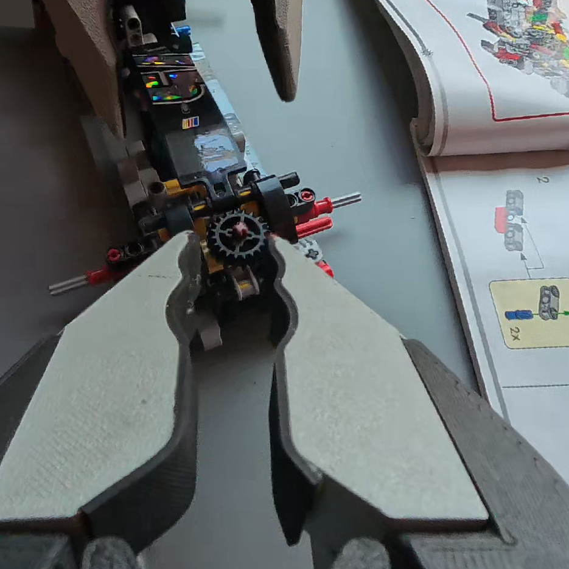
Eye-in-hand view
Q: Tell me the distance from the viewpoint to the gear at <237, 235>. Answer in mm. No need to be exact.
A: 154
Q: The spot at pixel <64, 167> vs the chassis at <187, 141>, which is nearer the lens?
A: chassis at <187, 141>
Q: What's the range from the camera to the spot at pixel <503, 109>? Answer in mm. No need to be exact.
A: 237
